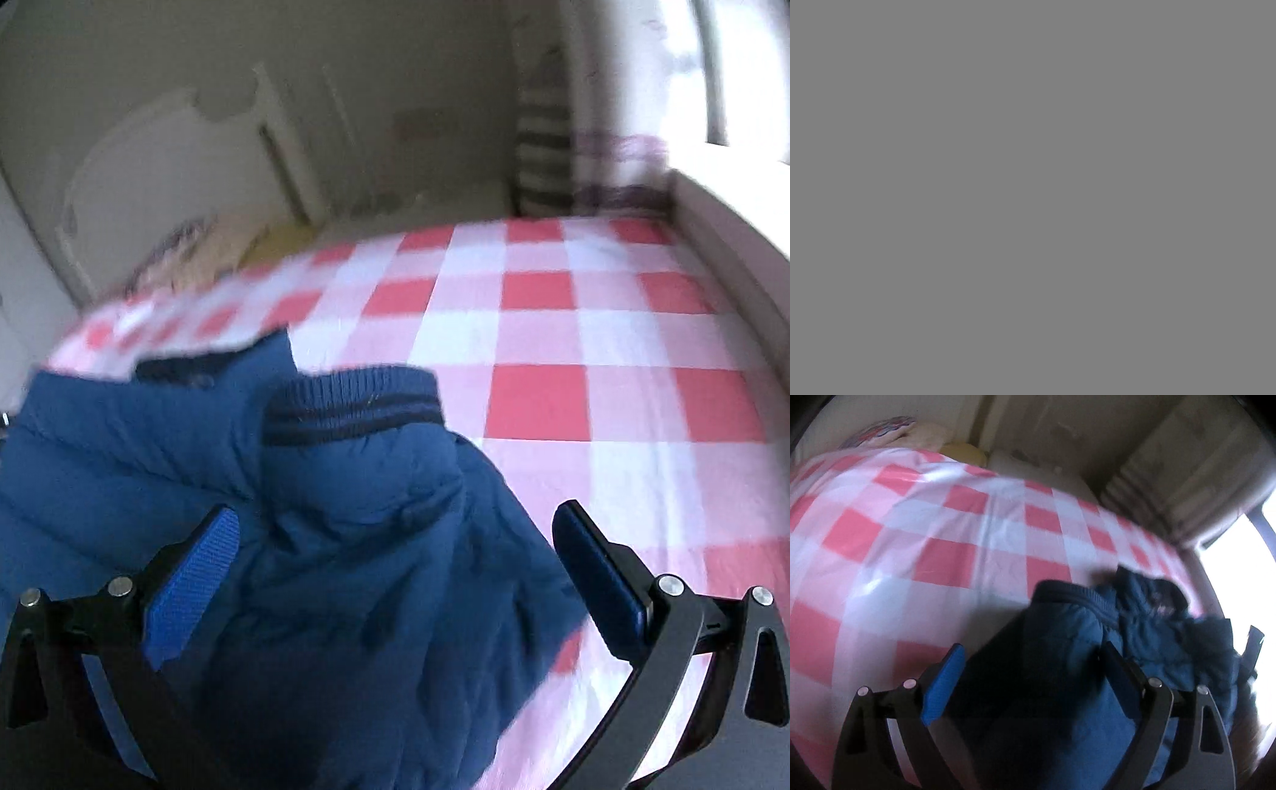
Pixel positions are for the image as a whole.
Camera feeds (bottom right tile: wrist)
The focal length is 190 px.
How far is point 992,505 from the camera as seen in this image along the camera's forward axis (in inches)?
9.59

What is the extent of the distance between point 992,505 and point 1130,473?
0.78m

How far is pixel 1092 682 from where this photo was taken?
0.10 meters

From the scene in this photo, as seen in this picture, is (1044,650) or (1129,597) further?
(1129,597)

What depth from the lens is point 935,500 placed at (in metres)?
0.20

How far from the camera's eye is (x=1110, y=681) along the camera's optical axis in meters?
0.09

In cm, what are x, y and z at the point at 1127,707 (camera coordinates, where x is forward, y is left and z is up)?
(6.9, -4.5, -5.4)

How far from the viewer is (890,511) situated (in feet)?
0.50

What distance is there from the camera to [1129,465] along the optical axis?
25.03 inches

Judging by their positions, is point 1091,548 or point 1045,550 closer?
point 1045,550

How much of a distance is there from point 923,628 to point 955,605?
3.6 centimetres

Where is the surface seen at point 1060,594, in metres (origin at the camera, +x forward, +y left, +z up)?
(0.127, -0.019, 0.000)

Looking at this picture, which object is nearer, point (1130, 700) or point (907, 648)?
point (1130, 700)

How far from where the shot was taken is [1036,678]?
99mm

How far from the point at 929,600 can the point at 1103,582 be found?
0.22 meters

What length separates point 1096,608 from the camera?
5.30 inches

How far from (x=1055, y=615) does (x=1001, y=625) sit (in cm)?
6.4

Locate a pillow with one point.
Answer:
(881, 432)
